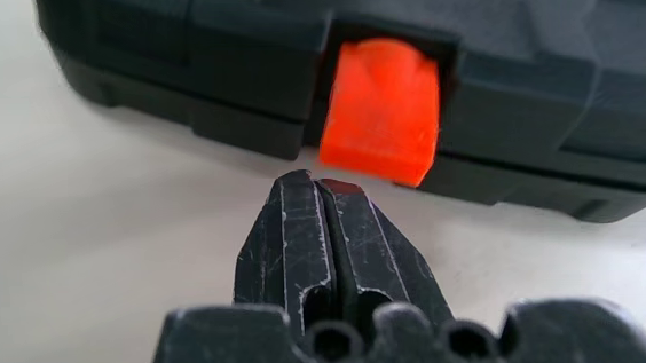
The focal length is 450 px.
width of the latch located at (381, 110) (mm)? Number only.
28
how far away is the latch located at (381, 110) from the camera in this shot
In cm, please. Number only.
11.3
